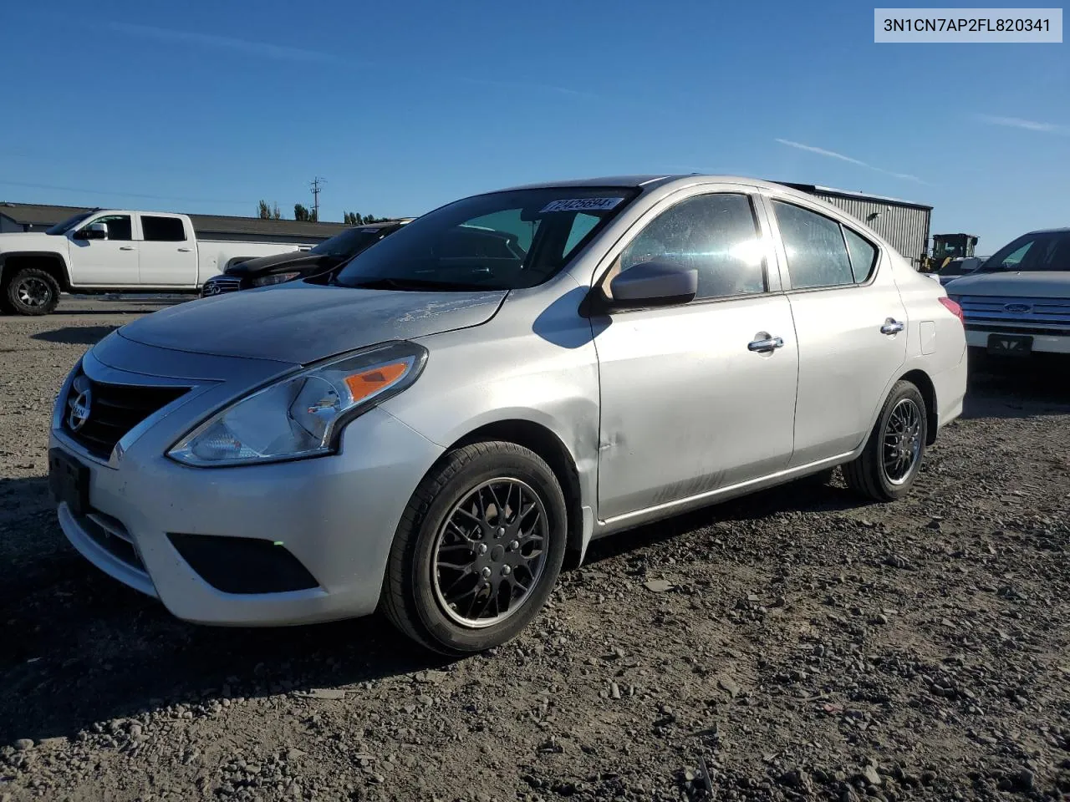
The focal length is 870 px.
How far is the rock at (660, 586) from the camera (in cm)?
367.4
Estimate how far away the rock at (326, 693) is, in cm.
273.2
